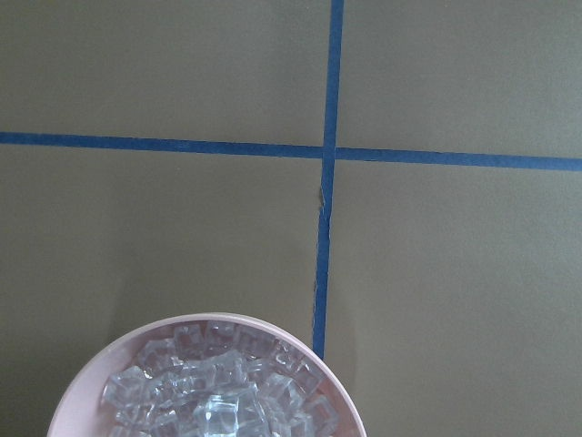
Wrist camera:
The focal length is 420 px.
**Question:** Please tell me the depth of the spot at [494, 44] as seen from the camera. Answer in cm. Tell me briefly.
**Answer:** 34.5 cm.

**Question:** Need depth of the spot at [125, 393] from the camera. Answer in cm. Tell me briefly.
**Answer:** Roughly 29.3 cm from the viewpoint.

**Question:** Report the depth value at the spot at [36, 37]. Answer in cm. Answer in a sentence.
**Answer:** It's about 35.5 cm away.

